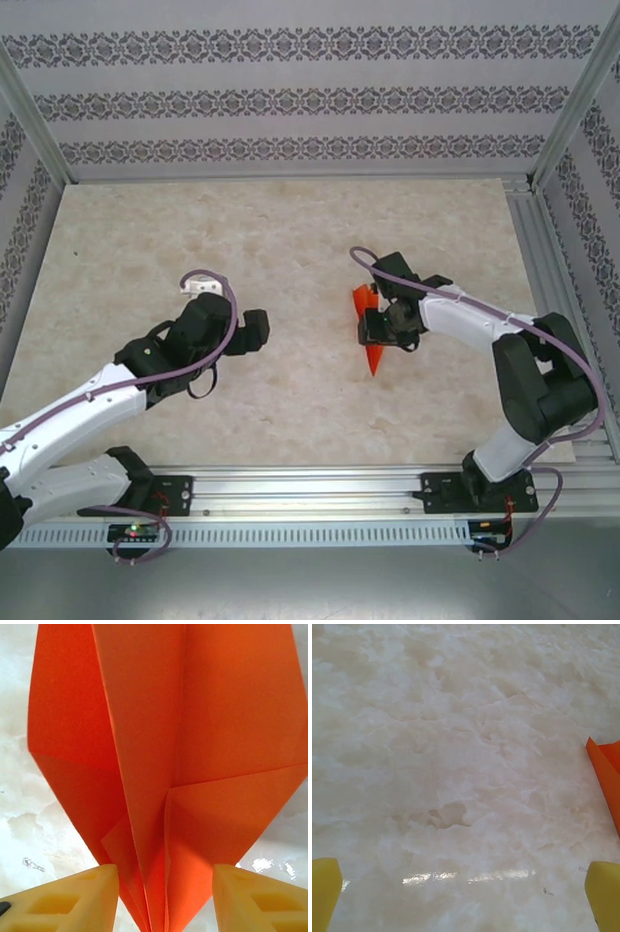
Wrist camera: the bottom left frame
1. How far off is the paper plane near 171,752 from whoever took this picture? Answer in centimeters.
The camera is 10 cm from the paper plane near 171,752.
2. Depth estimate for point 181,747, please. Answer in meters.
Depth: 0.10 m.
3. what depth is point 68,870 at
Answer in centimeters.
Roughly 14 cm.
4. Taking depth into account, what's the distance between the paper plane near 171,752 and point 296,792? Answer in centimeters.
They're about 5 cm apart.
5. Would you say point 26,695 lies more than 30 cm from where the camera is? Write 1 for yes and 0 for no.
0
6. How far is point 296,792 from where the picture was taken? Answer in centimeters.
It's about 10 cm away.
